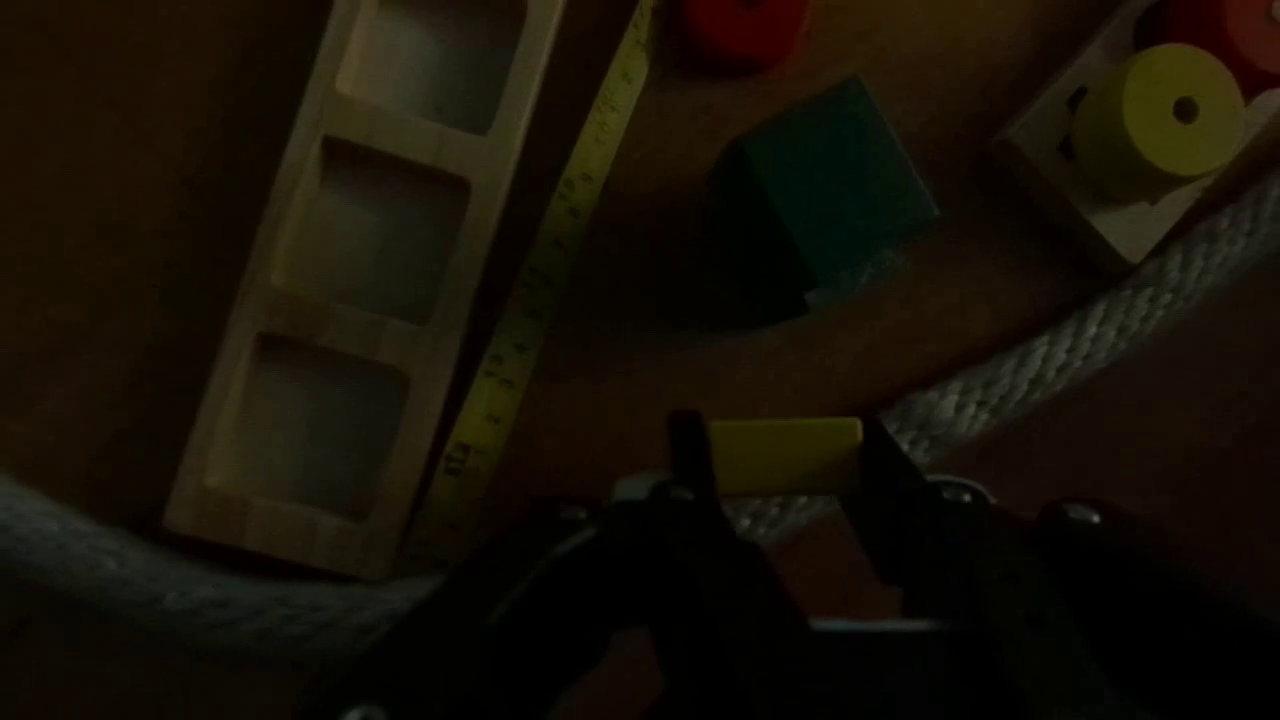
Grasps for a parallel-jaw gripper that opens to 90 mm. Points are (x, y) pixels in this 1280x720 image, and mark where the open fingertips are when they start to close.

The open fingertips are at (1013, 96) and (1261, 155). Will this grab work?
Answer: Yes

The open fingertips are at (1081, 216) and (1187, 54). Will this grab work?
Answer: No

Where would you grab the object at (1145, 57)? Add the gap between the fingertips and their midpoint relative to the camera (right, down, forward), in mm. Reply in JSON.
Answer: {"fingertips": [[1083, 42], [1189, 227]], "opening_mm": 60, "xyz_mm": [138, -65, 206]}

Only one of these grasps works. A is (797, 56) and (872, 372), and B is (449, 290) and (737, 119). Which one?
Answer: A

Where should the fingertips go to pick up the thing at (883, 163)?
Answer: [[652, 279], [921, 165]]

